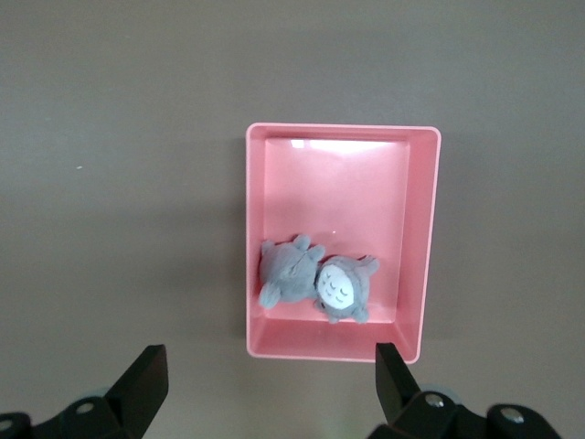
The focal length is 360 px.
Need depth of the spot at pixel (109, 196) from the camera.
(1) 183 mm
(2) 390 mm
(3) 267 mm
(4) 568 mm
4
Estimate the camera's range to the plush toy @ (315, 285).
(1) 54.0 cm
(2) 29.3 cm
1
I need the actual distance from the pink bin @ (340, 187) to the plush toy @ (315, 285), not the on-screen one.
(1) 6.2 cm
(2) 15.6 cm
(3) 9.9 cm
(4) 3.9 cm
2
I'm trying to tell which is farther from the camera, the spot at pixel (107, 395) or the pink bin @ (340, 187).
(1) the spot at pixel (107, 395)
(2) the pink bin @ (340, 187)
2
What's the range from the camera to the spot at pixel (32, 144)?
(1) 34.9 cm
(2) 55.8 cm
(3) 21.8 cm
2
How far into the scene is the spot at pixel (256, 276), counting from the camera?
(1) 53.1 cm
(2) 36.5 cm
1
